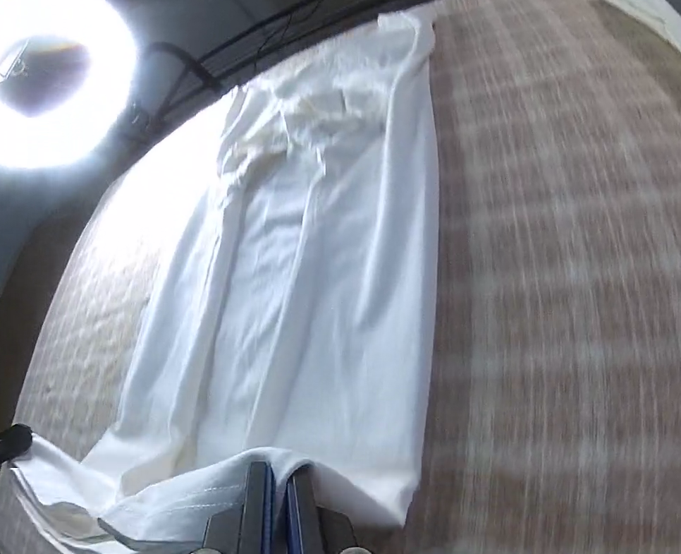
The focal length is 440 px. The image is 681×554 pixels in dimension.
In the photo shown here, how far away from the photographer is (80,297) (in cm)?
42.8

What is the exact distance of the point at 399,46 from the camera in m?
0.342

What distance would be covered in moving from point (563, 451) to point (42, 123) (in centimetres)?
68.7

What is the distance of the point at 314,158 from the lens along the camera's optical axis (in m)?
0.305

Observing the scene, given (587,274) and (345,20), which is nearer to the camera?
(587,274)

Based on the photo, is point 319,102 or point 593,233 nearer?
point 593,233

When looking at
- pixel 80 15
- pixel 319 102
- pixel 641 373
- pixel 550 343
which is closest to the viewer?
pixel 641 373

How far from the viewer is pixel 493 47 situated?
278mm

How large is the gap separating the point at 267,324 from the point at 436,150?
14.2 cm

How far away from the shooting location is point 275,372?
21.2 centimetres

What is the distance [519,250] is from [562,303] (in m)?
0.032

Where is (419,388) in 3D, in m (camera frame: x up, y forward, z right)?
(-0.043, 0.168, 0.032)

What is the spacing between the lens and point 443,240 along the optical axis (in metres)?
0.209

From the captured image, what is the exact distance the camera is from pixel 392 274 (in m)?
0.210

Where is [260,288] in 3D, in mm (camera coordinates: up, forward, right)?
(-7, 259, -48)

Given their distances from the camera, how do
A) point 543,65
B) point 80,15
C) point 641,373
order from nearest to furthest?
point 641,373 → point 543,65 → point 80,15

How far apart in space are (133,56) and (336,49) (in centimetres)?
33.3

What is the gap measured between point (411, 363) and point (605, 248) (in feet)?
0.328

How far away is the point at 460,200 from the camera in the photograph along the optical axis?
8.52 inches

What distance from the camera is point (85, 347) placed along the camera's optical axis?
0.351 meters

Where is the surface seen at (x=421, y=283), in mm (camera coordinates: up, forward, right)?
(-2, 198, 37)

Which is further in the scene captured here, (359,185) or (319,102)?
(319,102)

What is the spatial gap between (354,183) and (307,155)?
2.55 inches
